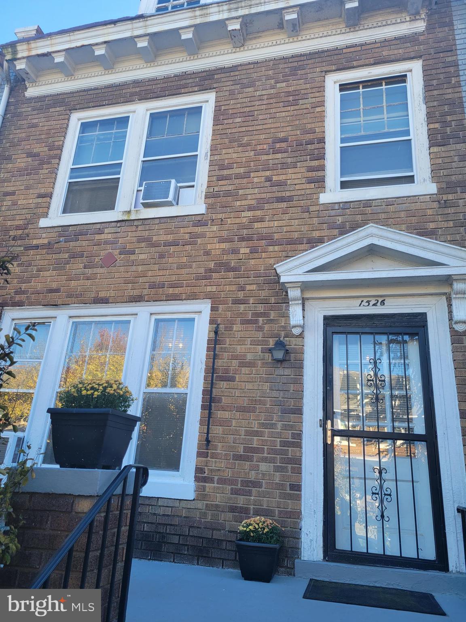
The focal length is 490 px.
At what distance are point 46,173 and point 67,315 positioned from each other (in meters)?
2.34

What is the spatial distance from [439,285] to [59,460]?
4.06 m

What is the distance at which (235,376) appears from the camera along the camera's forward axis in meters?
5.42

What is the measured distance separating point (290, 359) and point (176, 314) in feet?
5.02

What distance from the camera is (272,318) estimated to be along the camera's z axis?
219 inches

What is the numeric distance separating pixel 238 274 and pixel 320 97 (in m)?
2.65

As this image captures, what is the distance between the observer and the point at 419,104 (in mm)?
6109

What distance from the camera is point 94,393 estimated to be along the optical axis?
3338 millimetres

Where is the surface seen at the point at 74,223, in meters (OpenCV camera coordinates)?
(-2.18, -1.20, 6.74)

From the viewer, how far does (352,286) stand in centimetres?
539

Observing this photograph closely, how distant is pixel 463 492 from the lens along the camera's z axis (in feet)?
14.7

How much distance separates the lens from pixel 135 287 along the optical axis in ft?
20.2

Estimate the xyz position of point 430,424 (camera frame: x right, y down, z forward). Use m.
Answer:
(1.94, 1.11, 4.83)

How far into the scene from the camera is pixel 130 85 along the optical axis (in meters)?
7.43

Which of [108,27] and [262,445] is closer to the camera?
[262,445]

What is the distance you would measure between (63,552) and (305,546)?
3.12m

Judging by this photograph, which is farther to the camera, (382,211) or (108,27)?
(108,27)

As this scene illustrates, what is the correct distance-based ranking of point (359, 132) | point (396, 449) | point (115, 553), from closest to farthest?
point (115, 553) < point (396, 449) < point (359, 132)

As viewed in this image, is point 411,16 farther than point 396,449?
Yes

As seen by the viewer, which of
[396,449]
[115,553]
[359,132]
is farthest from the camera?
[359,132]

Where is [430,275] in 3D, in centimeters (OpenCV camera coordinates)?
(201, -36, 500)

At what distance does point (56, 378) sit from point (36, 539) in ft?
12.4

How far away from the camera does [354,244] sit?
528 centimetres
